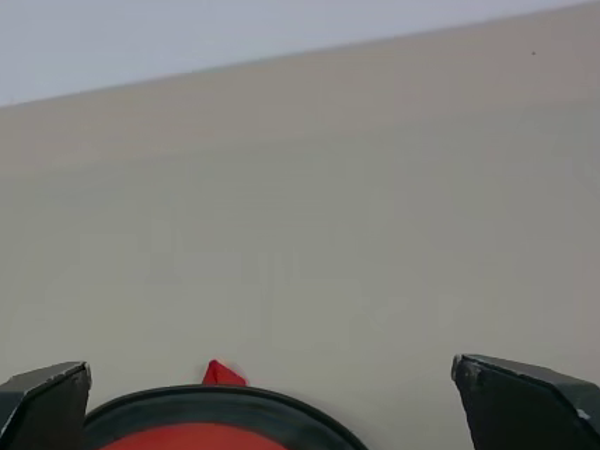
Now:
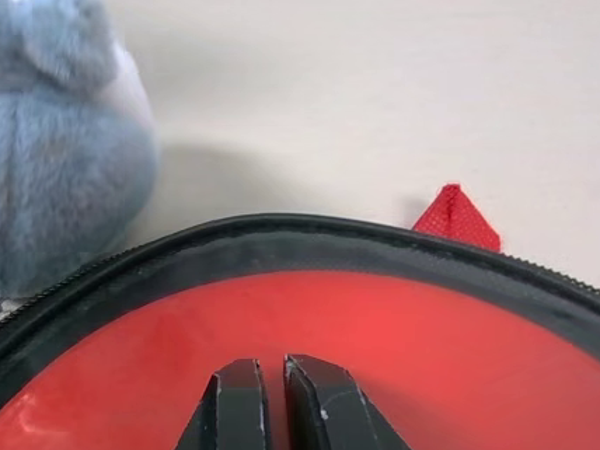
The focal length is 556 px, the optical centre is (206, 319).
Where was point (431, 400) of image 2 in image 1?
out of view
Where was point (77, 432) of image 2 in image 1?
out of view
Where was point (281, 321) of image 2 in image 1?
out of view
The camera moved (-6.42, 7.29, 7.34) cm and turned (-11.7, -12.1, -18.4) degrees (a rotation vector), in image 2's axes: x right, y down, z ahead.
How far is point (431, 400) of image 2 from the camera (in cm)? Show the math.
Same point in image 1: out of view, so can't triangulate
Depth by eye ≈ 10.5 cm
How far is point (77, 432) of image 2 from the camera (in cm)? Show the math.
Same point in image 1: out of view, so can't triangulate
Depth by eye ≈ 10.4 cm
